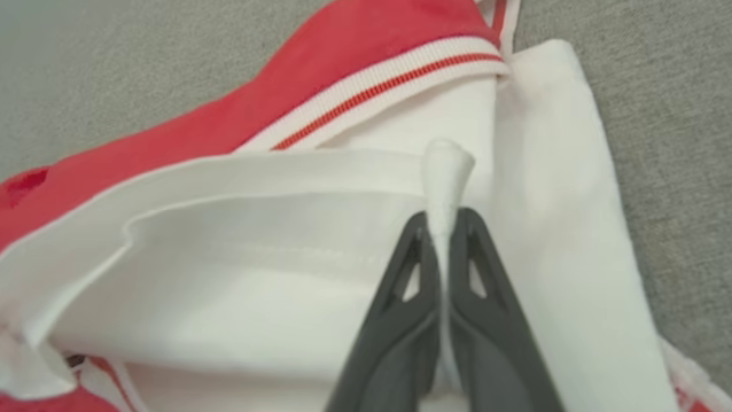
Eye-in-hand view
### Say the depth of point (725, 333). A rough figure will do.
107 millimeters.

### which one is more distant point (199, 210) or point (671, 326)
Point (199, 210).

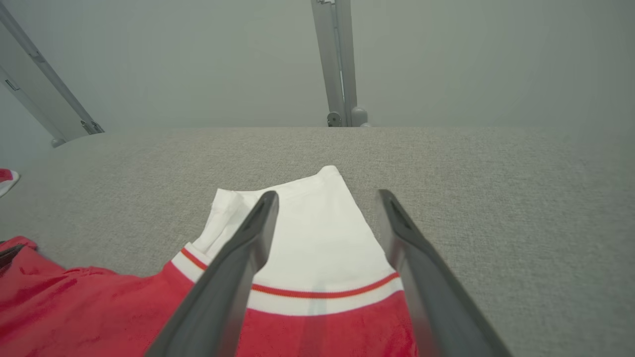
### Say the depth of point (498, 215). A rough figure will do.
178 millimeters.

### which one is more distant point (589, 197) or point (79, 85)
Point (79, 85).

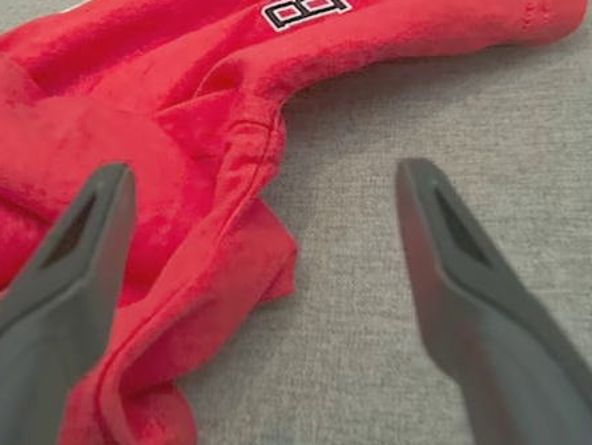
### Say the depth of point (448, 237). A rough figure will do.
92 millimeters.

### which one is more distant point (137, 61) or point (5, 407)
Point (137, 61).

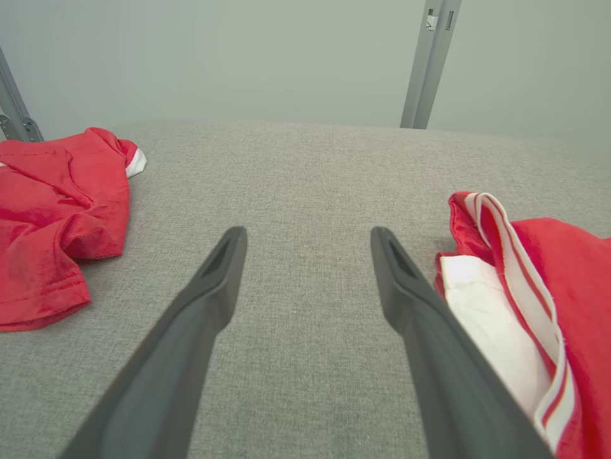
### Say the depth of point (147, 308). A rough figure will do.
196 millimeters.

### which one is more distant point (226, 56) or point (46, 307)
Point (226, 56).

